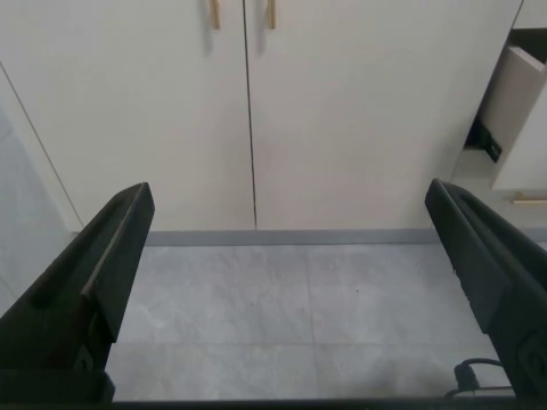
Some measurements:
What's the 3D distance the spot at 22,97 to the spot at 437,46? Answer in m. It's about 0.731m.
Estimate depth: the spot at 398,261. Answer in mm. That's 990mm.
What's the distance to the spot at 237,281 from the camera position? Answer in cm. Depth: 95.5cm.
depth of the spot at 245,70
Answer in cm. It's about 64.0cm away.
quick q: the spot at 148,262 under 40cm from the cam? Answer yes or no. No.
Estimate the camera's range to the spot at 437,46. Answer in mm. 618mm.
